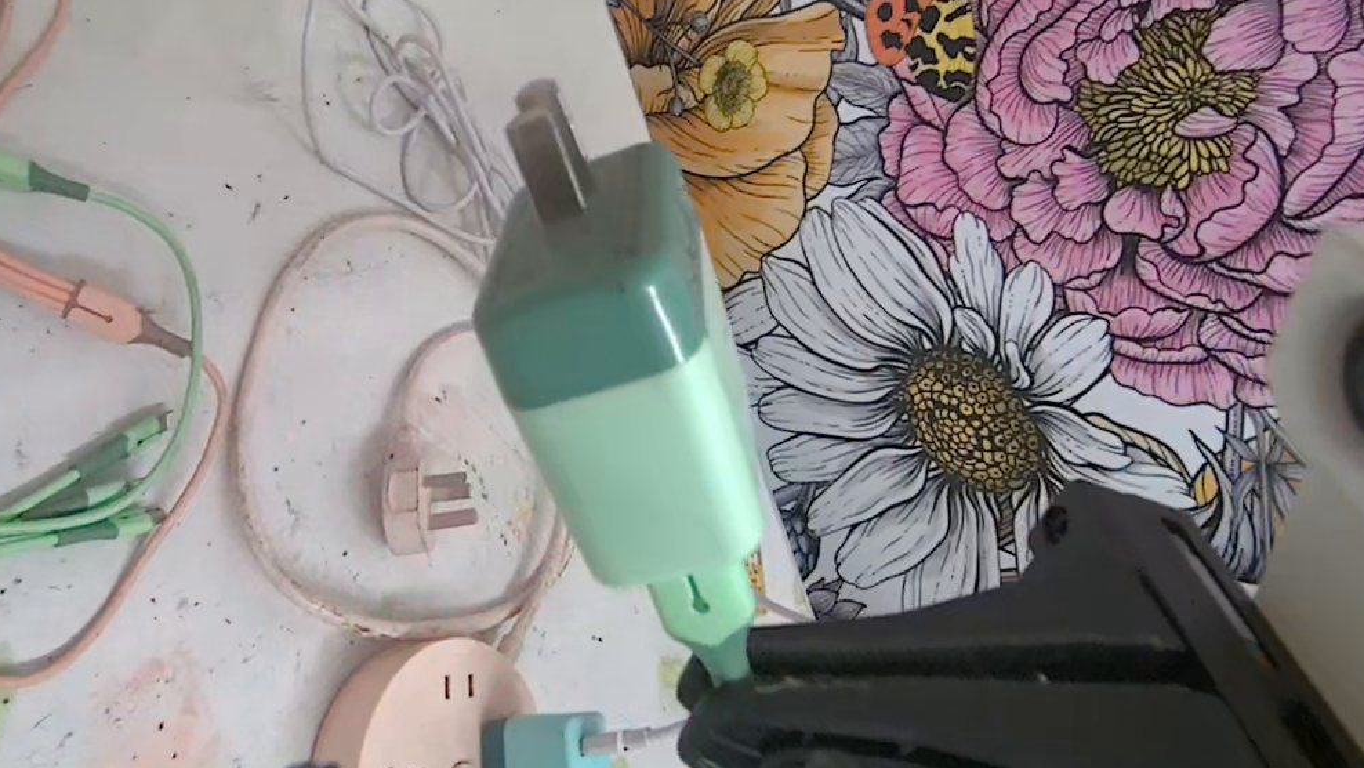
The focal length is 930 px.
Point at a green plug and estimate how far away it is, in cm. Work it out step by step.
Location: (599, 303)
Edge pixels: (516, 419), (733, 349)
Size in the image = sqrt((733 - 516)^2 + (419 - 349)^2) = 228 px
Real size: about 2.8 cm
Distance from the camera = focal length * real size / size in the image = 930 * 2.8 / 228 = 11.4 cm
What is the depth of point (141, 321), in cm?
32.0
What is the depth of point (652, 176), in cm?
12.1
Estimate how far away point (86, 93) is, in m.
0.353
